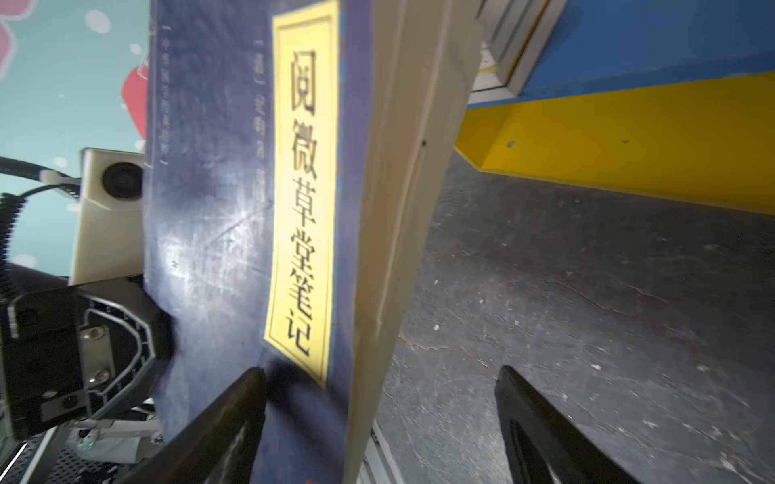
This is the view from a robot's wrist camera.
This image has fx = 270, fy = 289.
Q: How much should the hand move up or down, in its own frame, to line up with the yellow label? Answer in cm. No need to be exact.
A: Up by 10 cm
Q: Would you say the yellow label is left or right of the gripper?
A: Left
